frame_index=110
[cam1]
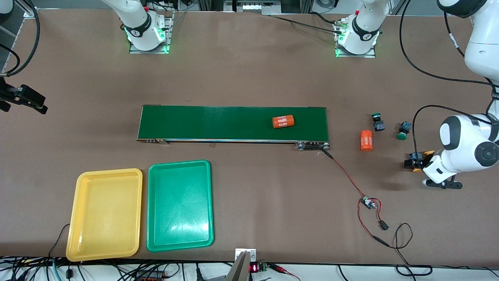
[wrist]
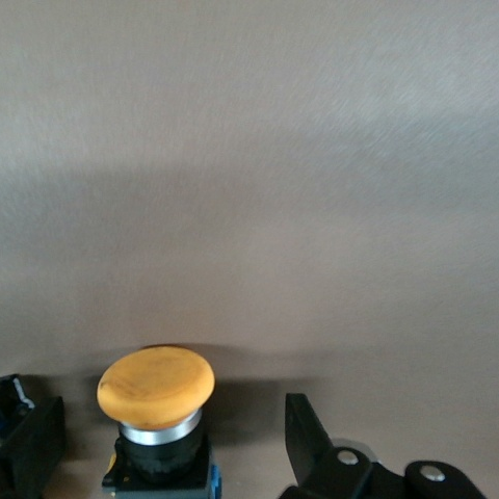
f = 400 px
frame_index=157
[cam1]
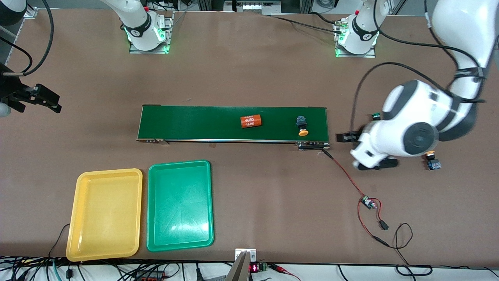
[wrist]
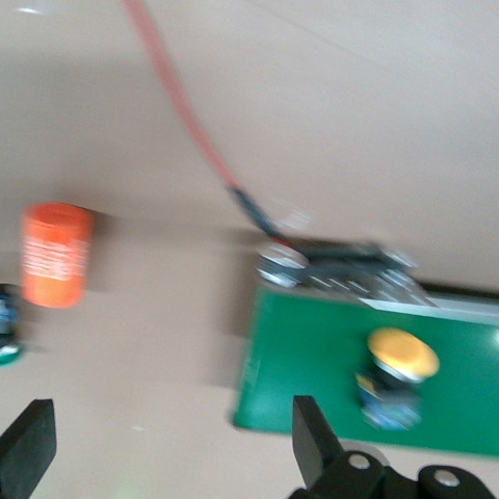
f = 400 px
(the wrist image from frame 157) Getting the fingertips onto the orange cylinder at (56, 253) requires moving eleven centimetres to the left, five centimetres up and sixteen centimetres forward.
